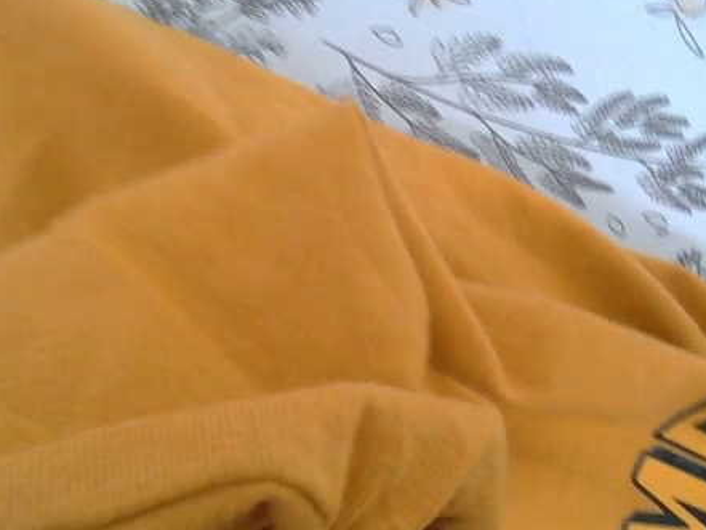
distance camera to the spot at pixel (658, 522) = 0.120 m
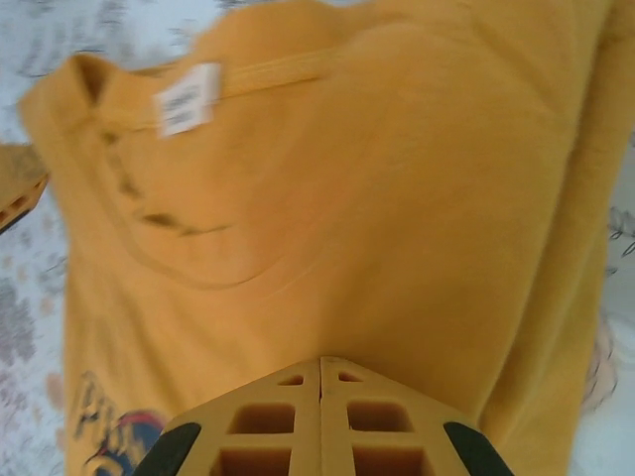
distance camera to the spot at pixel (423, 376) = 0.092 m
